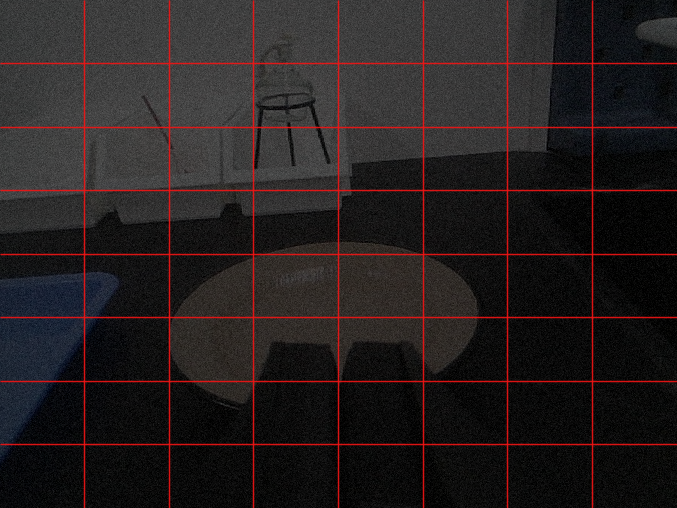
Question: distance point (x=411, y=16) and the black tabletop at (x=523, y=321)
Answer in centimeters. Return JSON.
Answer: {"result_cm": 53.4}

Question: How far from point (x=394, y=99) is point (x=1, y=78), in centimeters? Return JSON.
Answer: {"result_cm": 59.9}

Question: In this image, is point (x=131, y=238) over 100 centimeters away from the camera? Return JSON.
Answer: {"result": false}

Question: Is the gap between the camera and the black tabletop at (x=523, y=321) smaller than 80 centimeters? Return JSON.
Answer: {"result": true}

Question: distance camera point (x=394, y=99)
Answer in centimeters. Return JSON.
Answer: {"result_cm": 86.3}

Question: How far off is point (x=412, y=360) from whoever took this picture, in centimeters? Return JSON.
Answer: {"result_cm": 10.8}

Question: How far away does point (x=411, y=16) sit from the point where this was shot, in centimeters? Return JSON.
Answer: {"result_cm": 80.8}

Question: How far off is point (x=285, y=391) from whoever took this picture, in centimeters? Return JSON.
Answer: {"result_cm": 9.8}

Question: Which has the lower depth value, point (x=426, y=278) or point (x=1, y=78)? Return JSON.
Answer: {"result": "point (x=426, y=278)"}

